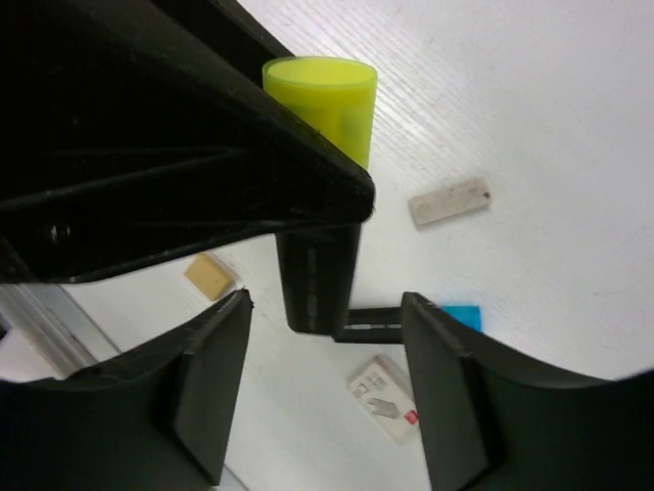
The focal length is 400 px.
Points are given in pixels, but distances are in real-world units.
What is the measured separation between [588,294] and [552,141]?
108mm

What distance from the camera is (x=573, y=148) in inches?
10.82

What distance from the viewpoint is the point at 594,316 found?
10.68 inches

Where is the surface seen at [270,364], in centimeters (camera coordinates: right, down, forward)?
(-4.1, 9.4, 31.4)

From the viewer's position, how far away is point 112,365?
80 millimetres

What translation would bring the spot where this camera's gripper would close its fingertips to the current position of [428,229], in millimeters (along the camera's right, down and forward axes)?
(76, -31, 143)

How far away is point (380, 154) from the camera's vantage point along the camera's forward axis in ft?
0.982

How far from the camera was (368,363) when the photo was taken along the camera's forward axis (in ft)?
0.968

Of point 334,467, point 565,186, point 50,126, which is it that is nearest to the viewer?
point 50,126

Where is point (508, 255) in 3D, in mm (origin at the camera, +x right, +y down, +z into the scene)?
(130, 8, 282)

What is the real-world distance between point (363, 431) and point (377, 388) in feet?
0.140

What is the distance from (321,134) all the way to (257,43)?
0.029 meters

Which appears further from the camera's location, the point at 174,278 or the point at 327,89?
the point at 174,278

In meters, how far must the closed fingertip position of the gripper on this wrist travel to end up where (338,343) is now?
0.164

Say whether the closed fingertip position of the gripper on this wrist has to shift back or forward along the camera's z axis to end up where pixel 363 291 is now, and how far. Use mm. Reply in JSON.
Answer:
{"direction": "forward", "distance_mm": 152}

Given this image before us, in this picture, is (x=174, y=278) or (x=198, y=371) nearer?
(x=198, y=371)

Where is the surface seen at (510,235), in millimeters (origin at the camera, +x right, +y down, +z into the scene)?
(132, -6, 282)

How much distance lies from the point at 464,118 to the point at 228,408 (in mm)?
254

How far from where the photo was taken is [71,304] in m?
0.348

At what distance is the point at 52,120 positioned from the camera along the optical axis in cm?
7.5

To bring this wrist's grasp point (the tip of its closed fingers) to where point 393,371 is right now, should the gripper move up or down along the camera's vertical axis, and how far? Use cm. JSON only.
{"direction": "down", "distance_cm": 7.3}

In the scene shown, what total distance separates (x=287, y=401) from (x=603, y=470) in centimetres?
28.8

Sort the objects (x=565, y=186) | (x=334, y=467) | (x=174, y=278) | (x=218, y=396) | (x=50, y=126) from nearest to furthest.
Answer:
(x=50, y=126), (x=218, y=396), (x=565, y=186), (x=334, y=467), (x=174, y=278)

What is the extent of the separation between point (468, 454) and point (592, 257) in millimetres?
249

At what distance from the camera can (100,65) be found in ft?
0.225

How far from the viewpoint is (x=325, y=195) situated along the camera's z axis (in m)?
0.097

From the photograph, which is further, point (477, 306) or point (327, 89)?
point (477, 306)
